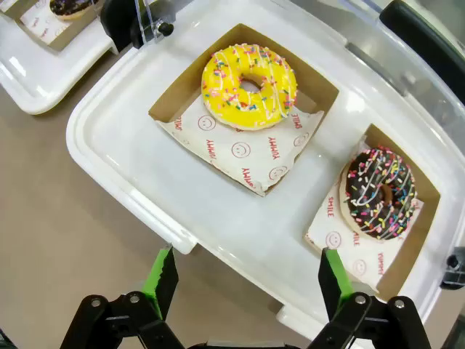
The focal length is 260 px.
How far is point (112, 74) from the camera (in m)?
0.23
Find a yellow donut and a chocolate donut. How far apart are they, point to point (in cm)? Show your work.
Yellow donut: at (243, 109), depth ≈ 22.9 cm
Chocolate donut: at (376, 189), depth ≈ 22.1 cm
Offset across the image ≈ 14.4 cm
Depth offset = 22.9 - 22.1 = 0.8 cm
Distance = sqrt(offset across the image^2 + depth offset^2) = sqrt(14.4^2 + 0.8^2) = 14.4 cm
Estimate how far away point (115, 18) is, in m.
0.22
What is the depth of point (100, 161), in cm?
22.1
